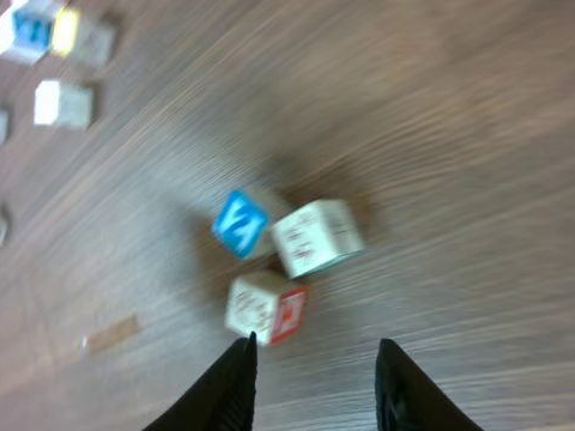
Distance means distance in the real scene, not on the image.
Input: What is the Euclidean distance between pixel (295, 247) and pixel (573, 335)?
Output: 5.1 inches
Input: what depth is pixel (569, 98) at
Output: 6.0 inches
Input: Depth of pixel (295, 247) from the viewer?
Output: 7.8 inches
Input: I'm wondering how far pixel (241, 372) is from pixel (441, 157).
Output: 5.8 inches
